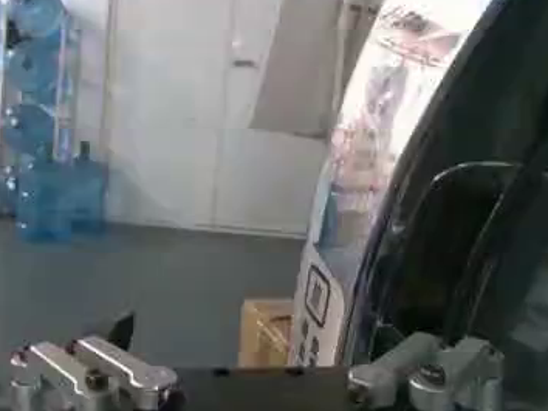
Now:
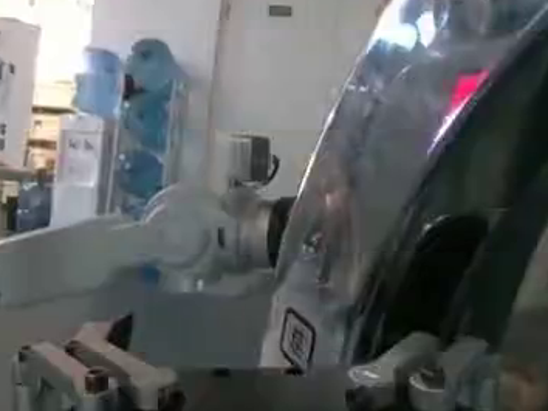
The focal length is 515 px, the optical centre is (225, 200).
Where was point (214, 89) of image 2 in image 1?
[109, 37]
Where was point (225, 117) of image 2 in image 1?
[122, 68]
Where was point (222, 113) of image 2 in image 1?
[119, 64]
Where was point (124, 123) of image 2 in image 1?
[9, 74]
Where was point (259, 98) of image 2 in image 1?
[158, 48]
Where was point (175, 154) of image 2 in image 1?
[69, 109]
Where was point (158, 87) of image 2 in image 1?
[46, 35]
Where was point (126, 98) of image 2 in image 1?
[9, 47]
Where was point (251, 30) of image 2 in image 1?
out of view
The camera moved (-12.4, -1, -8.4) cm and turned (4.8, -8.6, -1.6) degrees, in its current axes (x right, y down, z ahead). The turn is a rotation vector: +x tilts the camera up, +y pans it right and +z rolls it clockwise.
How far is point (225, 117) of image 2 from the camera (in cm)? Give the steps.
Same point in image 1: (122, 68)
Lens distortion: small
Corrected for the turn = (122, 68) rotated by (-4.8, 8.6, 1.6) degrees = (205, 113)
Shift in x = 205 - 225 = -20 px
Pixels from centre = 205 - 225 = -20 px
Depth = (focal length * move right - pixels from centre * move ahead) / shift = (515 * (-12.4) - (-20) * (-8.4)) / (-20) = (-6386 - 168) / (-20) = -6554 / (-20) = 327.7 cm
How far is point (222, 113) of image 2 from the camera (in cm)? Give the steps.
Same point in image 1: (119, 64)
Lens distortion: small
Corrected for the turn = (119, 64) rotated by (-4.8, 8.6, 1.6) degrees = (202, 110)
Shift in x = 202 - 222 = -20 px
Pixels from centre = 202 - 225 = -23 px
Depth = (focal length * move right - pixels from centre * move ahead) / shift = (515 * (-12.4) - (-23) * (-8.4)) / (-20) = (-6386 - 193.2) / (-20) = -6579.2 / (-20) = 329.0 cm
